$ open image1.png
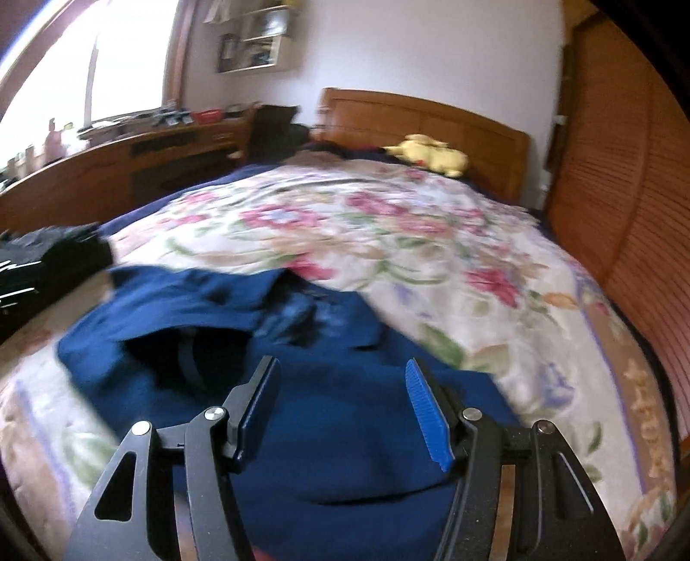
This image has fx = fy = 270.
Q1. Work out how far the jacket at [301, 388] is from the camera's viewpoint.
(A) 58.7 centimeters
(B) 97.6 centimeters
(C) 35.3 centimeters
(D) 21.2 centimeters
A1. (D)

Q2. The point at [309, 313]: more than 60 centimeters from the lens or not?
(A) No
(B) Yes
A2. (A)

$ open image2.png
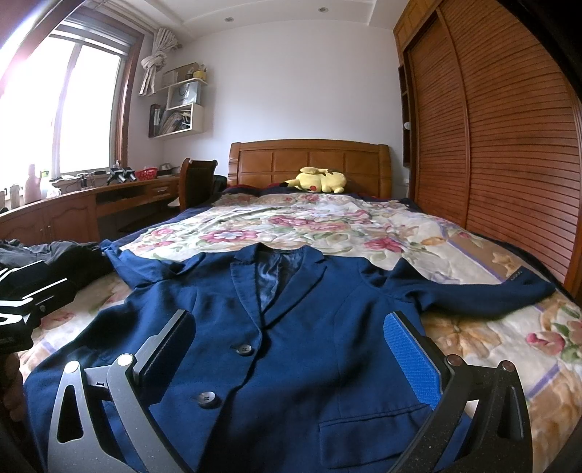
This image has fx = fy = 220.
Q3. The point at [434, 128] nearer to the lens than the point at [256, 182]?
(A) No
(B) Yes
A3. (B)

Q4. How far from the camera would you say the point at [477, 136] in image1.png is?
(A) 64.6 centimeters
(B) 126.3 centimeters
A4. (B)

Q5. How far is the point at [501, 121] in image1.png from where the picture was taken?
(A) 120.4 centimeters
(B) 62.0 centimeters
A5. (A)

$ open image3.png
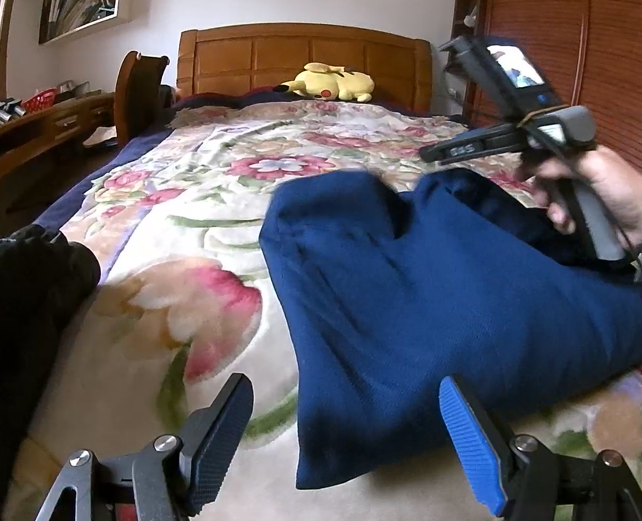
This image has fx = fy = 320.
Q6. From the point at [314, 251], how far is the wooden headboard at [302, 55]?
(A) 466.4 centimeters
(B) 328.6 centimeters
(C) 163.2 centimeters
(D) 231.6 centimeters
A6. (C)

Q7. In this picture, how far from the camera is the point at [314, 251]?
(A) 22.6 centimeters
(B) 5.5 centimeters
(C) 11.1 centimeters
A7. (A)

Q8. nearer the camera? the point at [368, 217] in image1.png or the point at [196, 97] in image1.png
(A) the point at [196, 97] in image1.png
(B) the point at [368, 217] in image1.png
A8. (B)

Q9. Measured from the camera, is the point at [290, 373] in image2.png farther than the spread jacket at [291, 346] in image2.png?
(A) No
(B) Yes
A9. (A)

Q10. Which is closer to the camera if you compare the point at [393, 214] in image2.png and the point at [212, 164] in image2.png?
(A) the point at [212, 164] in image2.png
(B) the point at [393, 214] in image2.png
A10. (B)

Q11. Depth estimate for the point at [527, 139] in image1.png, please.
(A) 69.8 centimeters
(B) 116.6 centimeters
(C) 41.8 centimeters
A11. (B)

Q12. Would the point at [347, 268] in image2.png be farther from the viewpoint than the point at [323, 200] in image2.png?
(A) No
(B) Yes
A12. (A)

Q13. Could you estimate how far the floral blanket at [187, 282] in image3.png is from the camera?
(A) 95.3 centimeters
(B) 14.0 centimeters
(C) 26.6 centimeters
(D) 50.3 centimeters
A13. (C)

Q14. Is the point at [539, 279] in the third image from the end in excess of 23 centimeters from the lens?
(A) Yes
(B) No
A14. (A)

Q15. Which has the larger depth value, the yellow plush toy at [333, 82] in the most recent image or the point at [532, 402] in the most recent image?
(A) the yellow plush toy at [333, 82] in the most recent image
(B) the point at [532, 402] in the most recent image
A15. (A)

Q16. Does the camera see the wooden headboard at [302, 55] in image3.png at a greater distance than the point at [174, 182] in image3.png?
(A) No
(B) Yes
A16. (B)

